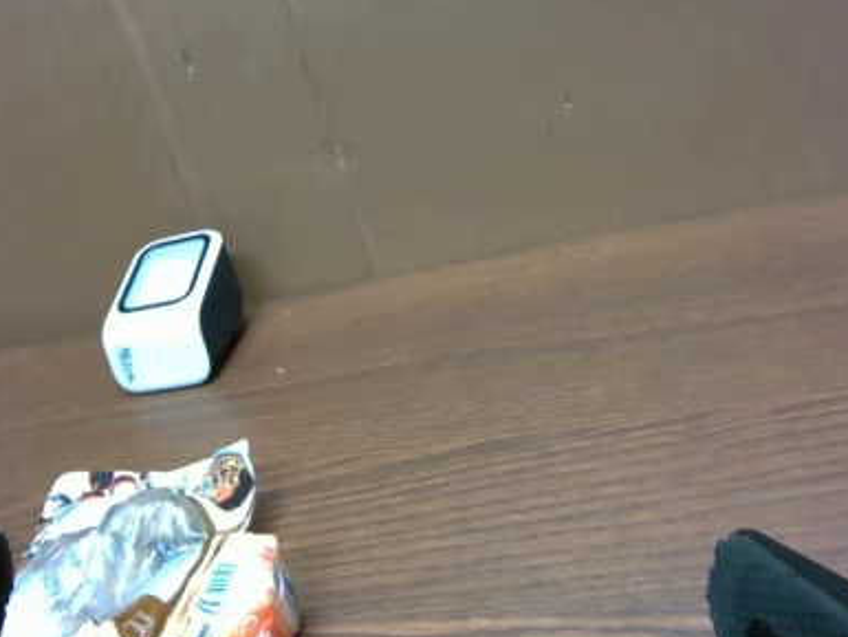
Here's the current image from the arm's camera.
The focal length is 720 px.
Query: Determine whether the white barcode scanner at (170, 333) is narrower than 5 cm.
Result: no
